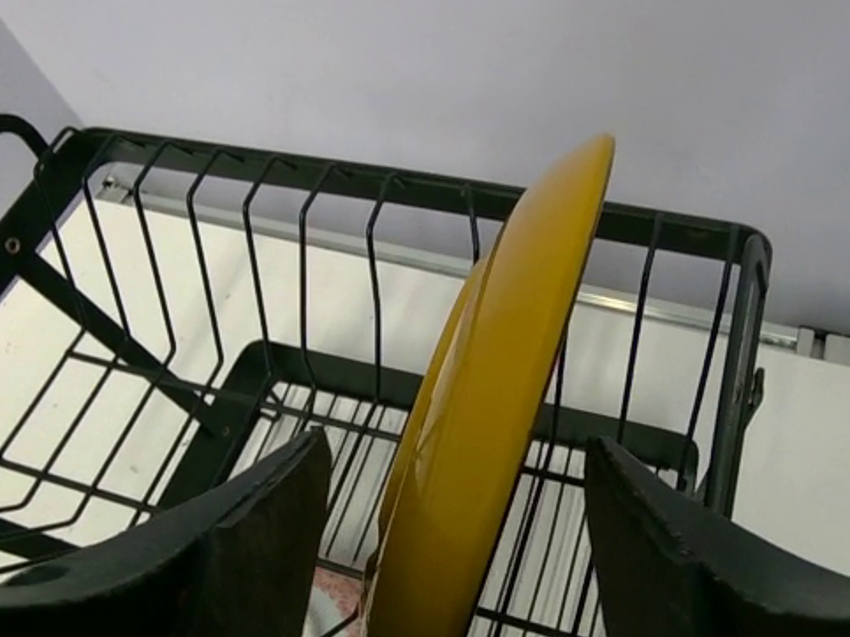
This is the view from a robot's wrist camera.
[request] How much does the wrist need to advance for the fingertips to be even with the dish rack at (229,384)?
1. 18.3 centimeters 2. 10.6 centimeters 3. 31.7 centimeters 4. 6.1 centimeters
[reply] 1
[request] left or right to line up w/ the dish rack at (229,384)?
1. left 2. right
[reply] 1
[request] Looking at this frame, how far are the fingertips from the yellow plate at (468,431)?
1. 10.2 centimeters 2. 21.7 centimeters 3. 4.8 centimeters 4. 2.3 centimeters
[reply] 3
